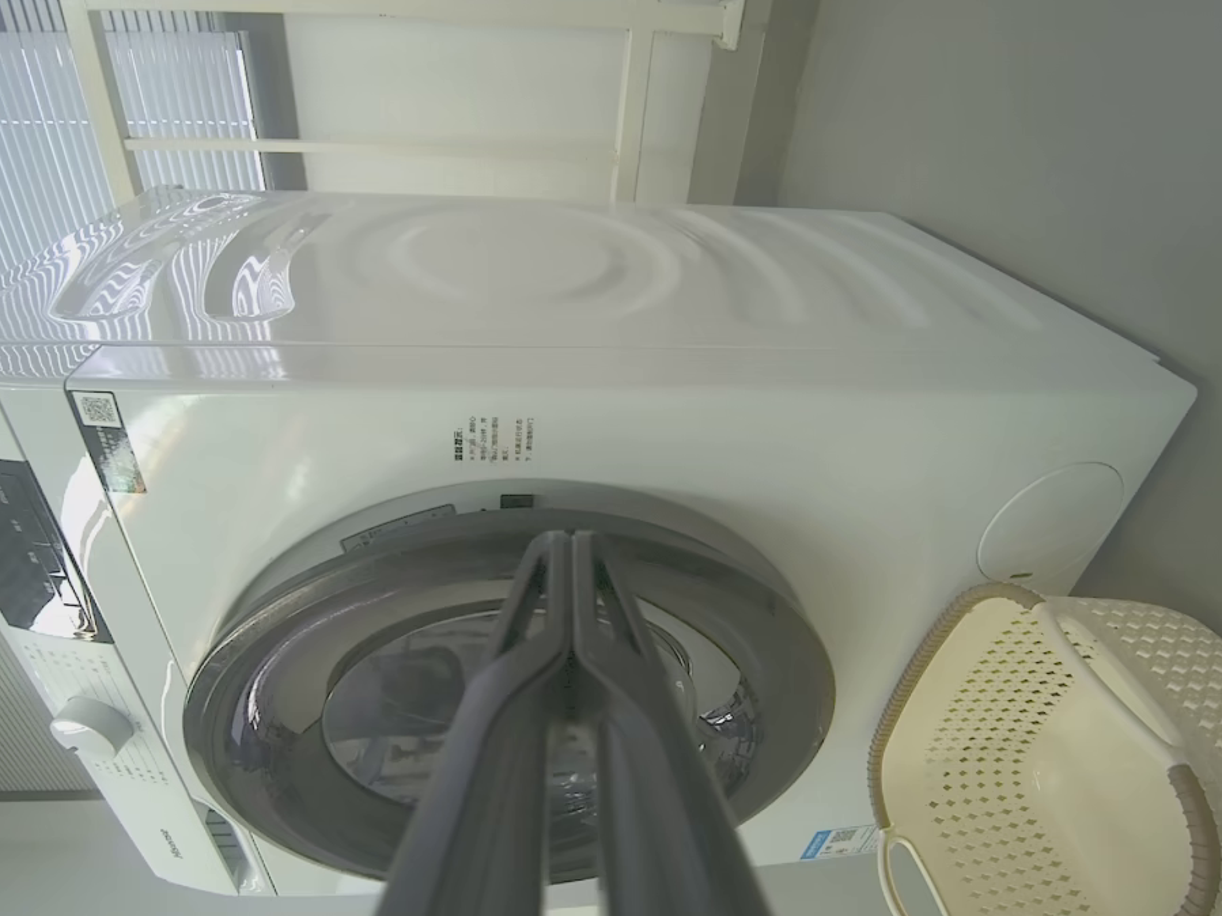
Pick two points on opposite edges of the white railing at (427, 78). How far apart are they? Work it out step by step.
Physical size ≈ 79.7 cm
Edge pixels: (79, 78), (649, 78)
Size in pixels = 649 - 79 = 570 px
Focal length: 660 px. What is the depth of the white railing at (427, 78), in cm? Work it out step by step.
Depth = focal length · physical size / size in pixels = 660 · 79.7 / 570 = 92.3 cm
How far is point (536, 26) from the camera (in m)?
0.949
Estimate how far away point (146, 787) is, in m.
0.540
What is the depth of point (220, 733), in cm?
43.0
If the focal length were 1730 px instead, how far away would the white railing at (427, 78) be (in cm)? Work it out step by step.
Depth = focal length · physical size / size in pixels = 1730 · 79.7 / 570 = 241.9 cm
